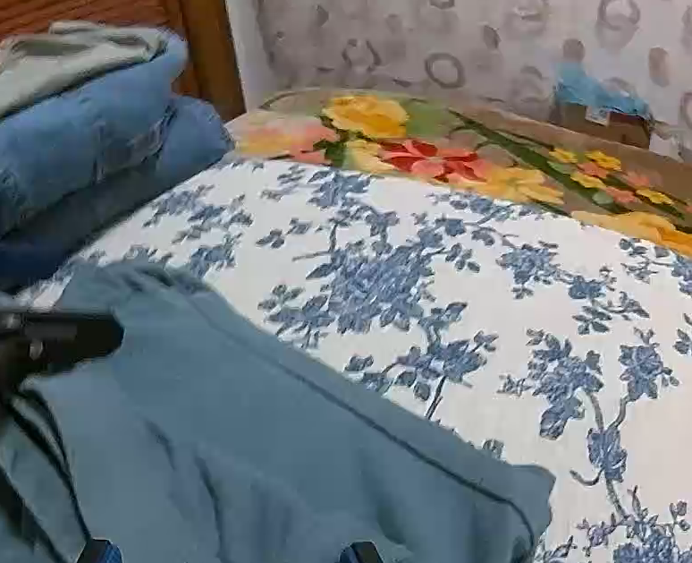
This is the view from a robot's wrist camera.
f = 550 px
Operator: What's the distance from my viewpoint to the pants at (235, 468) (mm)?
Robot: approx. 163 mm
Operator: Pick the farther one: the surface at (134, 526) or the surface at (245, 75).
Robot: the surface at (245, 75)
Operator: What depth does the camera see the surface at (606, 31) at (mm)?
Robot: approx. 1573 mm
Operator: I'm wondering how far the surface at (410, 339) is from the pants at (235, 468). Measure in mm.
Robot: approx. 106 mm
